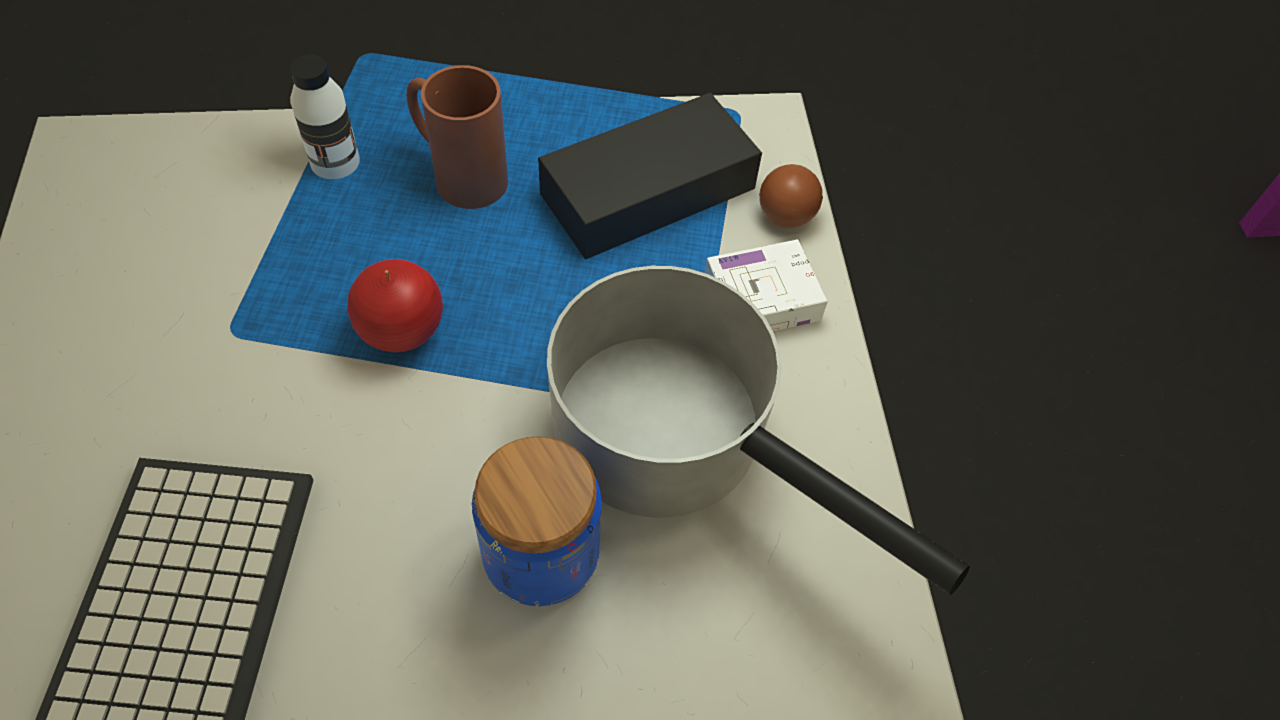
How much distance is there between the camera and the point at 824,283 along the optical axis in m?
0.91

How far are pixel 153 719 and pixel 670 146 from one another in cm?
60.3

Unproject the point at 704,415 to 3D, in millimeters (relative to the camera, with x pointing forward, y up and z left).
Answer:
(823, -45, -52)

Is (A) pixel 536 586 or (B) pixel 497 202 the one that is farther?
(B) pixel 497 202

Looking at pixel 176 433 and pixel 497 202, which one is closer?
pixel 176 433

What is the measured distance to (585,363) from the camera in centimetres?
84.4

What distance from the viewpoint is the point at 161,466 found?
30.16 inches

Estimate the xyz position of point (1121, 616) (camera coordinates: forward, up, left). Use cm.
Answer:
(141.8, -35.5, -66.6)

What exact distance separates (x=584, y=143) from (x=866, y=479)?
0.38 m

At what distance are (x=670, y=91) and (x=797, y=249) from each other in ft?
3.74

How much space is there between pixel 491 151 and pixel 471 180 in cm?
3.4

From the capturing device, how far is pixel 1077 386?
1.62m

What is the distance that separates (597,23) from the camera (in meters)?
2.04

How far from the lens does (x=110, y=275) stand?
876 mm

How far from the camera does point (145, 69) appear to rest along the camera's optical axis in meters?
1.91

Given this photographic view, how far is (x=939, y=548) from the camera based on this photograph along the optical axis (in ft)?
2.11

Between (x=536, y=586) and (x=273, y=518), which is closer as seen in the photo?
(x=536, y=586)

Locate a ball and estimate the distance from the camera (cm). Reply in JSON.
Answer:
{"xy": [791, 196], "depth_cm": 89.6}
